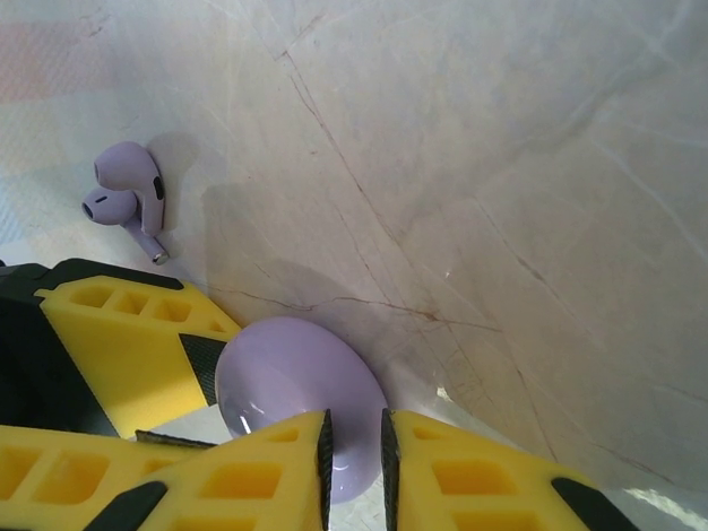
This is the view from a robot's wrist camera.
- depth at pixel <262, 22>: 8.6 cm.
- depth at pixel <126, 188>: 13.3 cm.
- depth at pixel <247, 473>: 7.0 cm.
- depth at pixel <54, 298>: 12.3 cm.
- depth at pixel <157, 186>: 13.6 cm.
- depth at pixel <11, 128>: 21.8 cm.
- depth at pixel <276, 444>: 7.3 cm.
- line length pixel <54, 298> to pixel <247, 473>: 8.9 cm.
